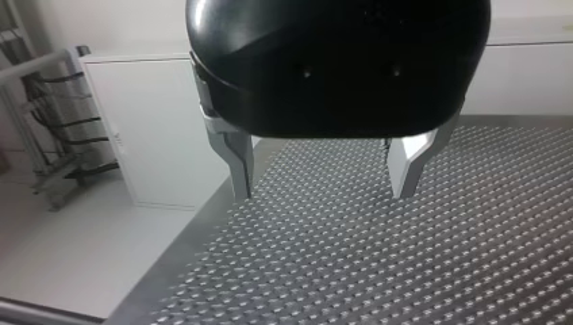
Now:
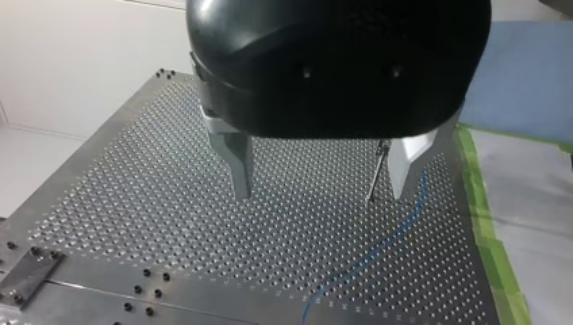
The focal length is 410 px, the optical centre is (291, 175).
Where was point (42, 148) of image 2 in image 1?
[169, 224]
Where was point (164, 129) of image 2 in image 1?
[299, 179]
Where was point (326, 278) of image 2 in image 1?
out of view
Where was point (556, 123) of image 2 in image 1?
out of view
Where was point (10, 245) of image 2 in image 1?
out of view
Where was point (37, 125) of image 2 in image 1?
[163, 201]
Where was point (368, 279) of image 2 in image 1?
out of view
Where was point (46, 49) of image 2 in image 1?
[168, 122]
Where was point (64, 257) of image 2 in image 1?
out of view
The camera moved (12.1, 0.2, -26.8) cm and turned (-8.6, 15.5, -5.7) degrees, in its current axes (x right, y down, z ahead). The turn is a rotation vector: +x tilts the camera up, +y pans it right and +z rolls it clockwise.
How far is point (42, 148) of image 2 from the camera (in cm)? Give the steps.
Same point in image 1: (169, 224)
Lens distortion: small
Without the rotation = (169, 224) rotated by (8.6, -15.5, 5.7) degrees = (33, 144)
Parallax in x = 33 - 42 = -9 px, too small to triangulate
Depth by eye ≈ 189.1 cm
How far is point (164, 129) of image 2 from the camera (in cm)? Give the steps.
Same point in image 1: (299, 179)
Lens distortion: small
Without the rotation = (299, 179) rotated by (8.6, -15.5, 5.7) degrees = (188, 111)
Parallax in x = 188 - 164 = 24 px
Pixels from centre = 188 - 291 = -103 px
Depth = (focal length · move right - pixels from centre · move ahead) / parallax = (410 · 12.1 - (-103) · (-26.8)) / 24 = (4961 - 2760.4) / 24 = 2200.6 / 24 = 91.7 cm
